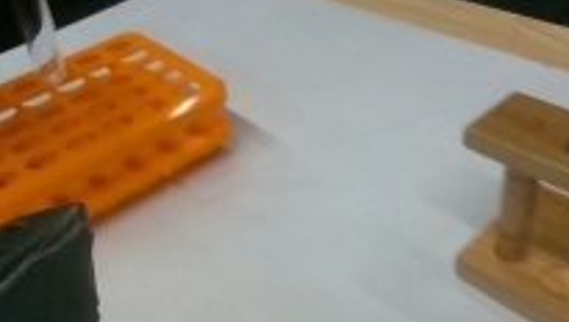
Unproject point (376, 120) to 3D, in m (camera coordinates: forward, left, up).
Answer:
(0.392, -0.060, 0.026)

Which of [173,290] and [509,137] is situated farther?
[173,290]

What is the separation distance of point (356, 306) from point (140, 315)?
104 millimetres

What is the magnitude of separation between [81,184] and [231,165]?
8.9cm

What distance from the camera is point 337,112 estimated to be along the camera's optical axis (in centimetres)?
40.7

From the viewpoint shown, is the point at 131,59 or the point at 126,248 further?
the point at 131,59

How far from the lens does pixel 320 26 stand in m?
0.517

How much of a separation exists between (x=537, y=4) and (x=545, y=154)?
1594 mm

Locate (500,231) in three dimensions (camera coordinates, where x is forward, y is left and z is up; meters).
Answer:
(0.255, -0.094, -0.031)

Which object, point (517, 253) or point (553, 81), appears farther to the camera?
point (553, 81)

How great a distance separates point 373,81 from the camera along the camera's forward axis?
430 mm

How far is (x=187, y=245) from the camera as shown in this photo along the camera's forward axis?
32.5 centimetres

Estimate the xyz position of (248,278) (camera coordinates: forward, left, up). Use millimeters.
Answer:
(299, 18, -59)

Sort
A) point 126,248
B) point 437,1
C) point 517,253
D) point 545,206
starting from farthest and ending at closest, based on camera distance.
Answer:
point 437,1 → point 126,248 → point 545,206 → point 517,253

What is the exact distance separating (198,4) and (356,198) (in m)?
0.333

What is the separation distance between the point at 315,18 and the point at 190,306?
318 mm

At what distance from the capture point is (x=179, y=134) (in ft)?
1.192

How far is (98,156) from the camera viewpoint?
12.74 inches

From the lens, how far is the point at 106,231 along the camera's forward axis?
34.4 cm

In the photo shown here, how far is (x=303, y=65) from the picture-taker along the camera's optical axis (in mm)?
465

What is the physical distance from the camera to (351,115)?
40.0 cm

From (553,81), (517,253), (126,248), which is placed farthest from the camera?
(553,81)

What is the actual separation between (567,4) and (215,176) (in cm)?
164.8
